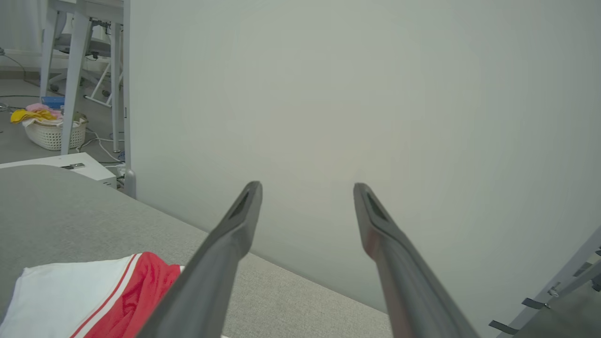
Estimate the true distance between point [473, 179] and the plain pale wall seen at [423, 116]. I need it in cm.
Approx. 16.2 centimetres.
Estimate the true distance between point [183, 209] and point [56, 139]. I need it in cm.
Approx. 101.7 centimetres.
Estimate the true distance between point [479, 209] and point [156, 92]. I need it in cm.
Approx. 85.2 centimetres.
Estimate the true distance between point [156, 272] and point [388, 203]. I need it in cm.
Approx. 45.6 centimetres.
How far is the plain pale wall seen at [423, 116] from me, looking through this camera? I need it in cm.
Approx. 44.7 centimetres.
